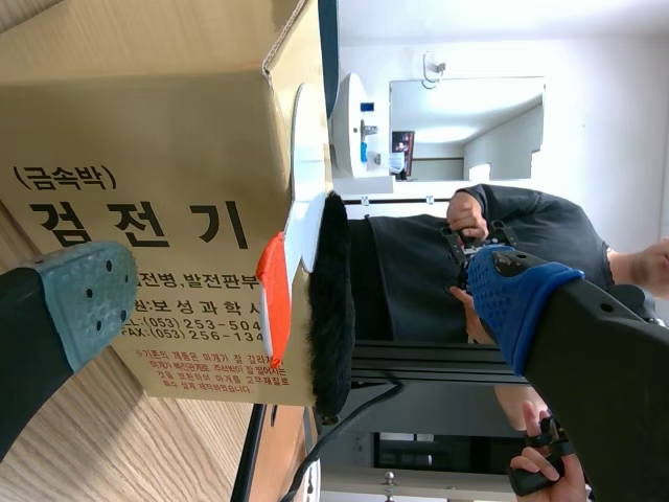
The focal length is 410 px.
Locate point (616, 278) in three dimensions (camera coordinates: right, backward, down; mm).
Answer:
(658, -966, 72)

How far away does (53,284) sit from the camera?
0.271 feet

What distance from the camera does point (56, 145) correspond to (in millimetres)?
116

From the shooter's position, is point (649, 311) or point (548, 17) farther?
point (548, 17)

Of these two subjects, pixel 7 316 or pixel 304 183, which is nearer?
pixel 7 316

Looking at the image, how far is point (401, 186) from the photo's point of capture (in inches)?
101.45

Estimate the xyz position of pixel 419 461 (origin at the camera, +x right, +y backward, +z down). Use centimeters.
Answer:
(82.0, -423.0, 222.4)

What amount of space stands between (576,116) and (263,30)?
2.74 m

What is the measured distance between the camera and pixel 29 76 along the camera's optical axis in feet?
0.34

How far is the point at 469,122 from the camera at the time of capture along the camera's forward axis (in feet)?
8.88

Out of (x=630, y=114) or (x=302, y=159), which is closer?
(x=302, y=159)

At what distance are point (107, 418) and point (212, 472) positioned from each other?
0.17 m

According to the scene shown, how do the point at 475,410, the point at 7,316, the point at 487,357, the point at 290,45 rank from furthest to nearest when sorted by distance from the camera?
the point at 475,410
the point at 487,357
the point at 290,45
the point at 7,316

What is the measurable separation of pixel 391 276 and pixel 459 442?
3.88m

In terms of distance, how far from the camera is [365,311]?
94.8 cm

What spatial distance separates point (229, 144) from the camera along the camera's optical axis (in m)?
0.11

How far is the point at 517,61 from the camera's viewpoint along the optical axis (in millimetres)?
2382

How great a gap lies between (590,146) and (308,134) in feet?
8.96

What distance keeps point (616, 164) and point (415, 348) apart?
2221mm

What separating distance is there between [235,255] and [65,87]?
68 mm

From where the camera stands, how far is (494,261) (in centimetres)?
10.0

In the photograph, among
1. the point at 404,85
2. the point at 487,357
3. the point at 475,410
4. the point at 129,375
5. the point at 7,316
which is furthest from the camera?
the point at 475,410

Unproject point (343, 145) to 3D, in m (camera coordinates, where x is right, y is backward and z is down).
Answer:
(0.014, -2.335, -0.584)
